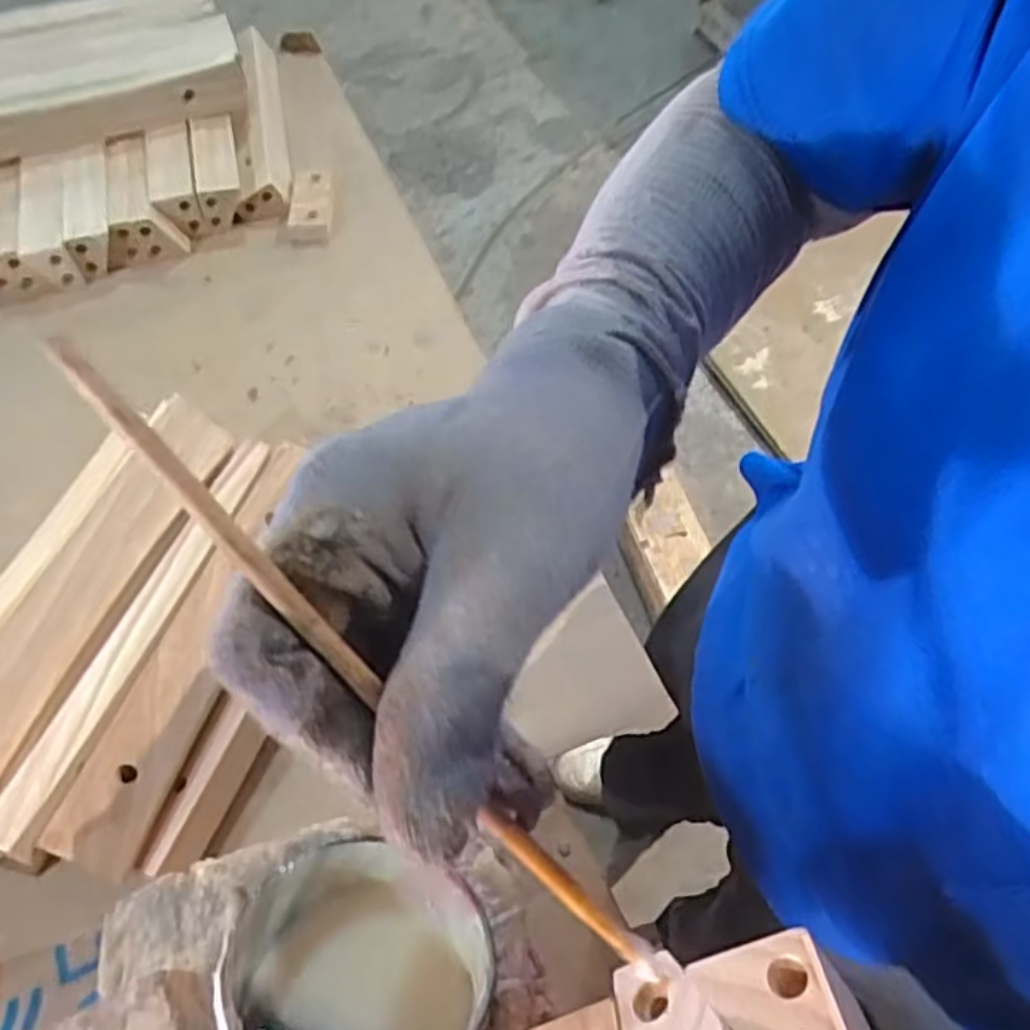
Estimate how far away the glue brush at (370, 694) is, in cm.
17.2
